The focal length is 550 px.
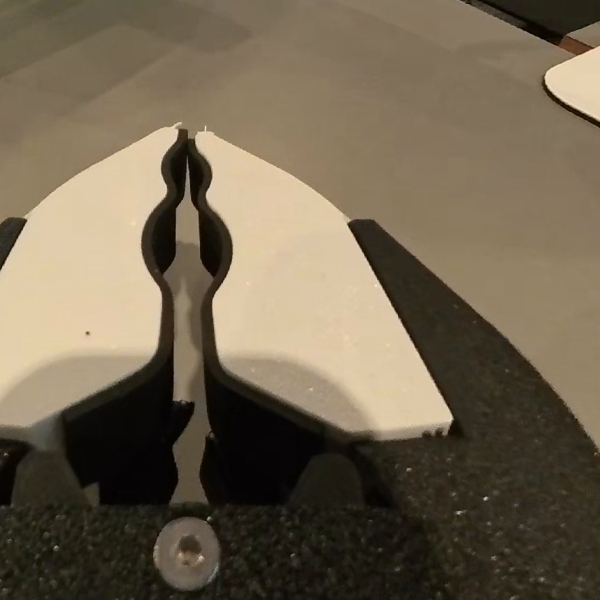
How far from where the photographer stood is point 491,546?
64 mm

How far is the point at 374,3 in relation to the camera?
37.7cm

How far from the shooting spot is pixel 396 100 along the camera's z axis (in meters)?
0.305

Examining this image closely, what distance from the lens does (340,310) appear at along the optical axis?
8.3 cm

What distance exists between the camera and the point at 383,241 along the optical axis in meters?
0.095

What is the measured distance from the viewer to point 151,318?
0.076 metres
